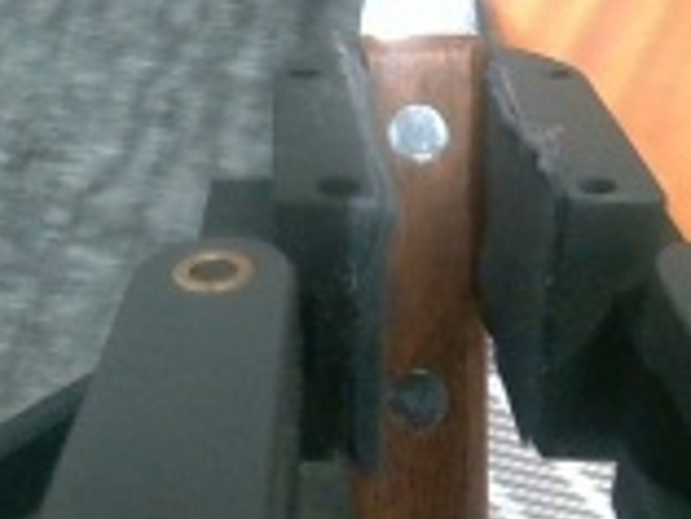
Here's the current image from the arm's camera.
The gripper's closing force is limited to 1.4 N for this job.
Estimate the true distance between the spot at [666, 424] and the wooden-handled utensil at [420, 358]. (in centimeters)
3.0

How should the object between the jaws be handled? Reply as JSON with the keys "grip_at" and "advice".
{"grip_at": "the brown wooden handle", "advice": "Hold it firmly by the wooden sides and keep clear of the metal end in case it is sharp."}

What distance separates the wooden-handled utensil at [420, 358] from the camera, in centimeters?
10.2

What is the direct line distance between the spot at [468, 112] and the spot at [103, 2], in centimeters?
7.9

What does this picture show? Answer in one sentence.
It shows a close-up of a dark gripper with a riveted wooden handle between its jaws.

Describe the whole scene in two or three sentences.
A dark gripper has its two jaws on either side of a brown wooden handle with two round metal rivets. Behind it are a mottled grey surface on the left and an orange surface at the upper right. A pale, ridged or striped patch shows at the lower right.

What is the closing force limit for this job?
The closing force limit is 1.4 N.

